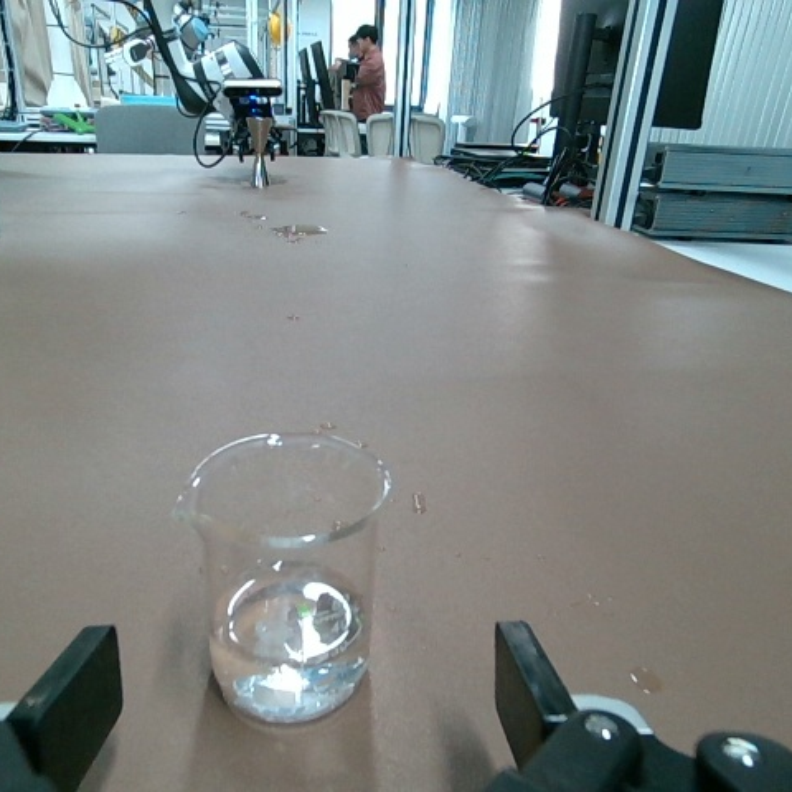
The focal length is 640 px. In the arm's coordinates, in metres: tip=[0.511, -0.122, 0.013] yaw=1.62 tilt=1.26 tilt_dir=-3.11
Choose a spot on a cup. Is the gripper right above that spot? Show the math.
Cup: pixel (284, 507)
Where the gripper would land: (308, 660)
Error right in the image ≈ -0.013 m
Error up in the image ≈ 0.083 m
Image right, in the arm's axes = (cos(yaw), sin(yaw)) = (cos(1.62), sin(1.62)) = (-0.049, 0.999)
Image up, in the arm's axes = (-sin(yaw), cos(yaw)) = (-0.999, -0.049)
Move = error right * image right + error up * image up = -0.013 * (-0.049, 0.999) + 0.083 * (-0.999, -0.049) = (-0.082, -0.017) m
Goal = tip + move = (0.511, -0.122) + (-0.082, -0.017) = (0.429, -0.139) m
Length of the move = sqrt((-0.082)^2 + (-0.017)^2) = 0.084 m
Lined up (within 0.02 m)? 0.084 >= 0.02, so no
